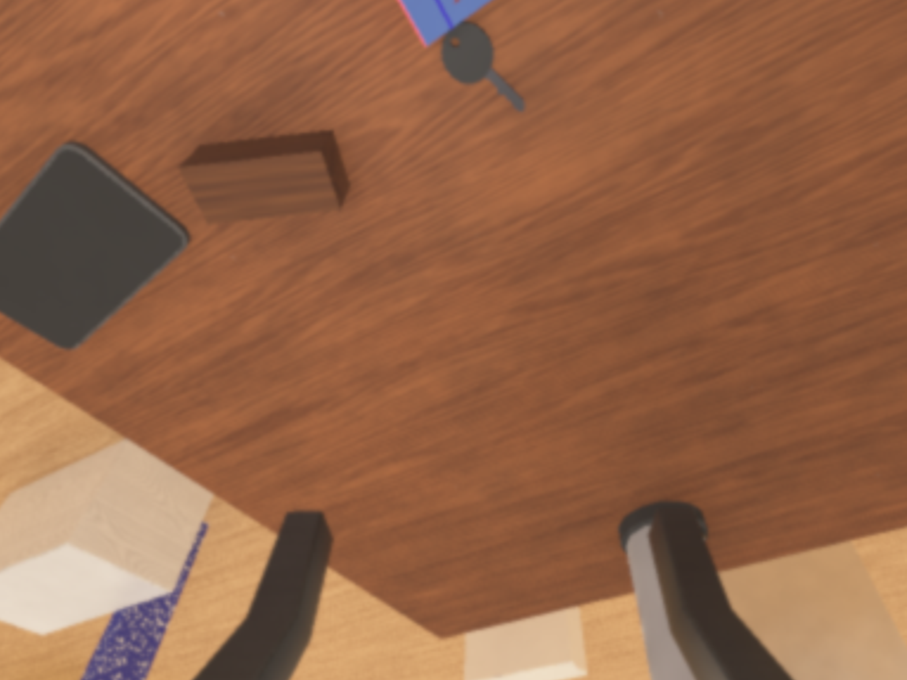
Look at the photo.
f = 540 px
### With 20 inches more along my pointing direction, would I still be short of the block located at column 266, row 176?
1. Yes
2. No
2

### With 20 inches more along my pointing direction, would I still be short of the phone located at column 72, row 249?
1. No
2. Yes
1

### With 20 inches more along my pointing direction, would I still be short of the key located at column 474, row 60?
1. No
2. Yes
1

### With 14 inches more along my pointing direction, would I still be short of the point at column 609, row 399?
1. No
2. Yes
1

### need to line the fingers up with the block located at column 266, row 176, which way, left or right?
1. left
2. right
1

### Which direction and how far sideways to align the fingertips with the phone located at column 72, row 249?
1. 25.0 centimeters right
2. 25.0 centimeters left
2

